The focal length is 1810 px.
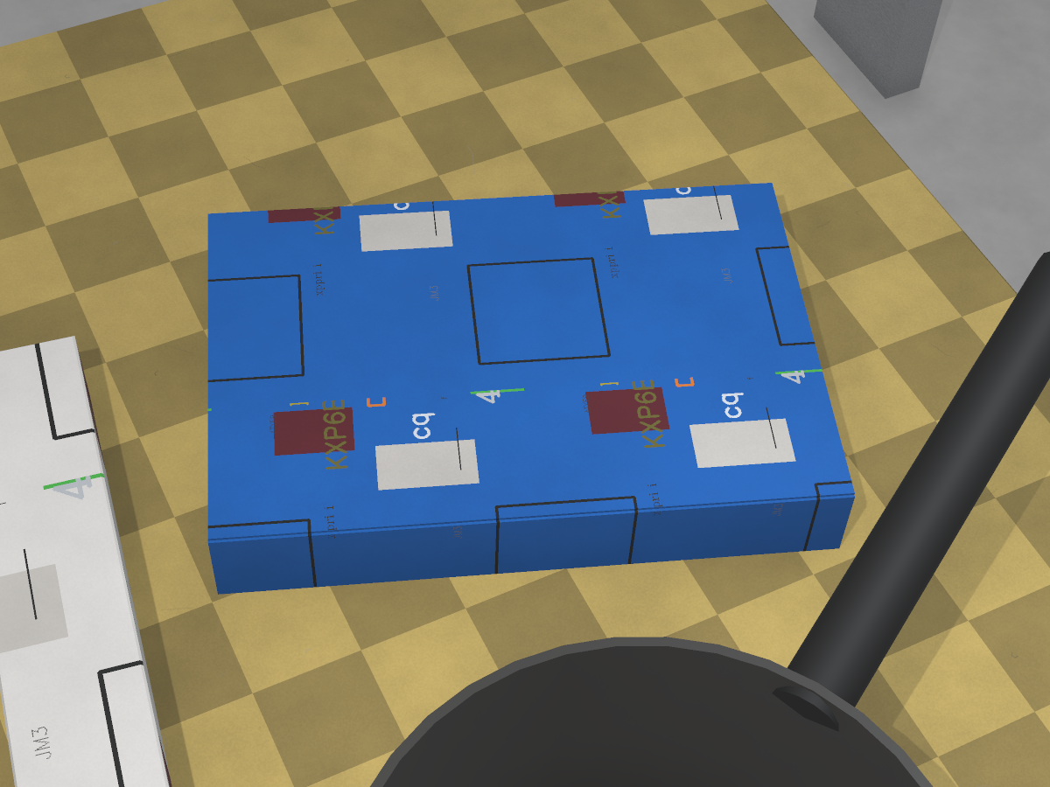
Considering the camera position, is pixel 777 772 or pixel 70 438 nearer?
pixel 777 772

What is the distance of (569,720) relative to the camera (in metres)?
0.538

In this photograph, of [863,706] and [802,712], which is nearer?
[802,712]

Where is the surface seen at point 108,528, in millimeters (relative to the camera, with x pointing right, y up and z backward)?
(-138, -45, -599)

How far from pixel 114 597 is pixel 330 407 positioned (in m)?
0.103

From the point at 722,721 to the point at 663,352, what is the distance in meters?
0.166

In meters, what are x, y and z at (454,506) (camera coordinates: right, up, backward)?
(-0.024, -0.038, -0.613)

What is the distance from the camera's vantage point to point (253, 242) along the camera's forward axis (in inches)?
26.97

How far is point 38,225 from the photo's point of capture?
2.402 feet

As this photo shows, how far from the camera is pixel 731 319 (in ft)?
2.194

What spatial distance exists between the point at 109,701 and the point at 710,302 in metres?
0.261

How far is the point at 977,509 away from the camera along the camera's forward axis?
0.660 metres

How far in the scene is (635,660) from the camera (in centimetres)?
51.7

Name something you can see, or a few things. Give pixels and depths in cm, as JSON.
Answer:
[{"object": "book", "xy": [512, 388], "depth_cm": 64.5}]

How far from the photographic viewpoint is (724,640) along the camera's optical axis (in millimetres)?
622

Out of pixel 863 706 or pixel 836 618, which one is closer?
pixel 836 618

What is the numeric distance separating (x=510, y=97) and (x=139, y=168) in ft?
0.530

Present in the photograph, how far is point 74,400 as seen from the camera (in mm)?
632
